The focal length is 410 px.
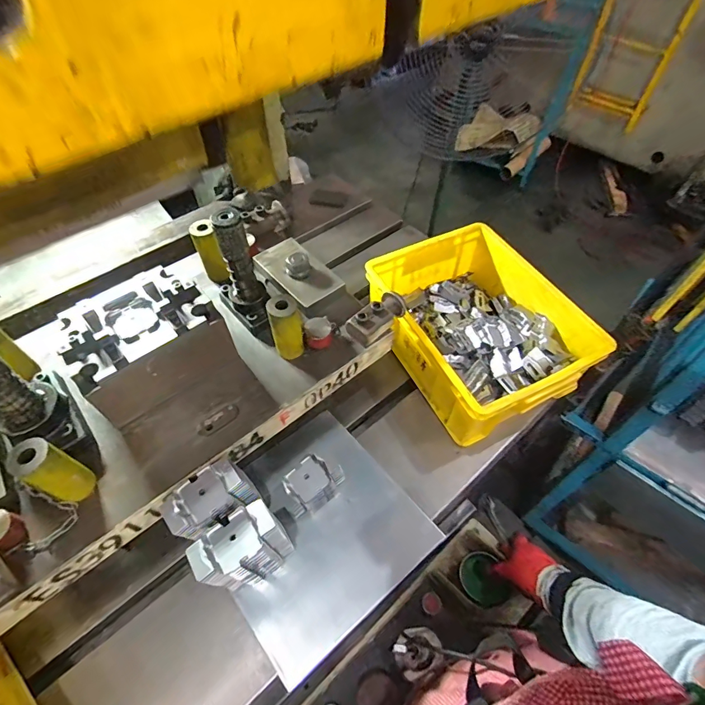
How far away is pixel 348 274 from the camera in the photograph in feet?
3.158

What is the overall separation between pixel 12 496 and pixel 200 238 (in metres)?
0.408

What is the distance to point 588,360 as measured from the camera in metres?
0.608

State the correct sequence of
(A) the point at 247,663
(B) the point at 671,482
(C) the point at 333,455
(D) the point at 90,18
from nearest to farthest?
(D) the point at 90,18 → (A) the point at 247,663 → (C) the point at 333,455 → (B) the point at 671,482

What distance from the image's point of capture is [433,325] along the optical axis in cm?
71.3

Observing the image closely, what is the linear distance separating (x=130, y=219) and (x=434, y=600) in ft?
3.846

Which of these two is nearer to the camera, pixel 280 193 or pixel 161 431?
pixel 161 431

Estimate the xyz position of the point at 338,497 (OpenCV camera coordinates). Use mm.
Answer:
(-21, 218, 609)

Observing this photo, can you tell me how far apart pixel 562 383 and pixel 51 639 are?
0.757 meters

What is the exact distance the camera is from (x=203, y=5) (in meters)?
0.127

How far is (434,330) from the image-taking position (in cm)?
69.4

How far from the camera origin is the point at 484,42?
1352 mm

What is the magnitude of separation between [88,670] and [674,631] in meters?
0.640

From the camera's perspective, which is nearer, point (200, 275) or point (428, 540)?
point (428, 540)

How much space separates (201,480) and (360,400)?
319 mm

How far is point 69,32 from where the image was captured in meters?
0.111

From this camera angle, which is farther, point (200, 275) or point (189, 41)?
point (200, 275)

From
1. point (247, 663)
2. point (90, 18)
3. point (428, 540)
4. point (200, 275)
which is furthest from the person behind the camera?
point (200, 275)

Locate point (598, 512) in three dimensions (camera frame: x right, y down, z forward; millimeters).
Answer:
(892, 582, 1470)

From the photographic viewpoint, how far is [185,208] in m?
1.110

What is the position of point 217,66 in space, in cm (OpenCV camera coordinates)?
(-4.7, -9.9, 14.1)

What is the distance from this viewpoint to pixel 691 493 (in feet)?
2.925

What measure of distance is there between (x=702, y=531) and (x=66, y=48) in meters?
1.266
